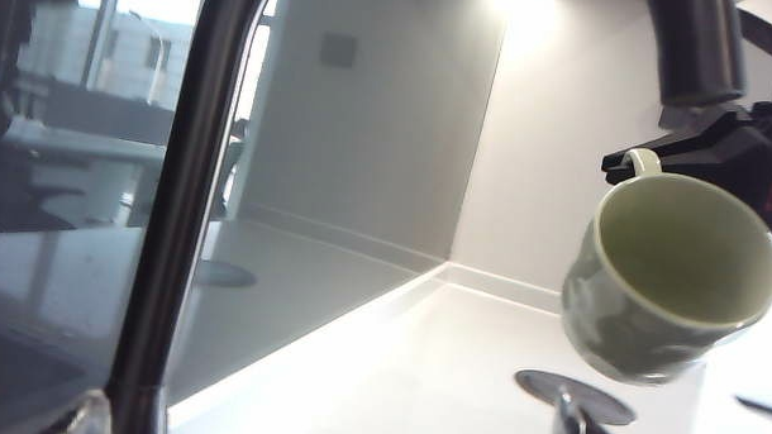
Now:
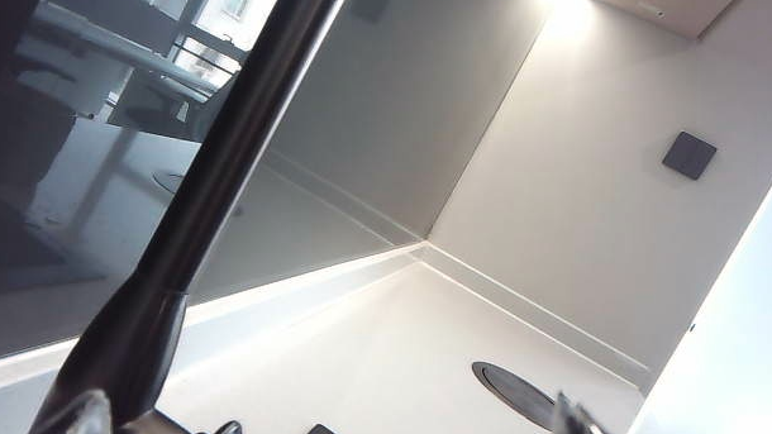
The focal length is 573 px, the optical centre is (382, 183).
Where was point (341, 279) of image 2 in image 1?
[364, 322]
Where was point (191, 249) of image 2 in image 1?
[158, 343]
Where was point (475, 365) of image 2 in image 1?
[518, 375]
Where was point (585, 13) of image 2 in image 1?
[544, 2]
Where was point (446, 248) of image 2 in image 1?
[470, 264]
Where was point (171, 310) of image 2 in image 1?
[152, 406]
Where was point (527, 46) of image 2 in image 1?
[496, 48]
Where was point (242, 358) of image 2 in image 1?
[276, 427]
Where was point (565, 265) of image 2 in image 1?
hidden
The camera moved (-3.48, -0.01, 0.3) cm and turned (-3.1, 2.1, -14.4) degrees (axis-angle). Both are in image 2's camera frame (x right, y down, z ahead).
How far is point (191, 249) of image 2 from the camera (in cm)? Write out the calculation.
Same point in image 1: (158, 343)
Lens distortion: small
Corrected for the turn = (158, 343) rotated by (3.1, -2.1, 14.4) degrees = (107, 249)
Disparity in x = 107 - 191 = -84 px
Pixels from centre = 107 - 382 = -275 px
Depth = (focal length * move right - pixels from centre * move ahead) / disparity = (573 * (-3.48) - (-275) * 0.3) / (-84) = (-1994.04 - (-82.5)) / (-84) = -1911.54 / (-84) = 22.8 cm
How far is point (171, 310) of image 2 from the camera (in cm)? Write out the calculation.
Same point in image 1: (152, 406)
Lens distortion: small
Corrected for the turn = (152, 406) rotated by (3.1, -2.1, 14.4) degrees = (87, 309)
Disparity in x = 87 - 171 = -84 px
Pixels from centre = 87 - 382 = -295 px
Depth = (focal length * move right - pixels from centre * move ahead) / disparity = (573 * (-3.48) - (-295) * 0.3) / (-84) = (-1994.04 - (-88.5)) / (-84) = -1905.54 / (-84) = 22.7 cm
